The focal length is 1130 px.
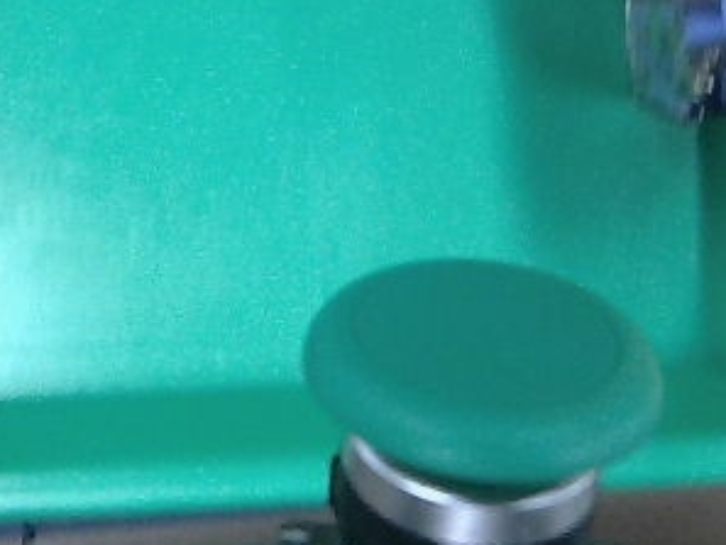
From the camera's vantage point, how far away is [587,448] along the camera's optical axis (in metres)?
0.12

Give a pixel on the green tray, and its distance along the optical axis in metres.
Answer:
[172, 59], 0.261 metres

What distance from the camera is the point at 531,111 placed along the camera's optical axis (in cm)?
26.6

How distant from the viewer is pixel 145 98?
0.26 m

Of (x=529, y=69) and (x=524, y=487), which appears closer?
(x=524, y=487)

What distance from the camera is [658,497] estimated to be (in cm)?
28.4

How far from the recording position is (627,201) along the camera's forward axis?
270 millimetres

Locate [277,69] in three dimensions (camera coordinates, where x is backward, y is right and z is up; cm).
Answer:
(-26.2, -2.0, 4.8)

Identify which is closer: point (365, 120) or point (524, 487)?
point (524, 487)

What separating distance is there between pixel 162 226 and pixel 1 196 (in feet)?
0.13

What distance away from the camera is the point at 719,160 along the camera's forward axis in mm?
268

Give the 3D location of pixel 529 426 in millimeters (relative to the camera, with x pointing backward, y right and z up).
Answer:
(-122, 18, -16)

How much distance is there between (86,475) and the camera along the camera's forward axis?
0.25m

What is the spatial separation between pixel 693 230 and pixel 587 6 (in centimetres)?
5.9

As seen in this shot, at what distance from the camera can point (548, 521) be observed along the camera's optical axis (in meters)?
0.12

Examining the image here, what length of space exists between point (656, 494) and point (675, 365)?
0.110 ft

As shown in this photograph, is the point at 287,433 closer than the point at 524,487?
No

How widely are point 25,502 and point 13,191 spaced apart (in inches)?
2.80
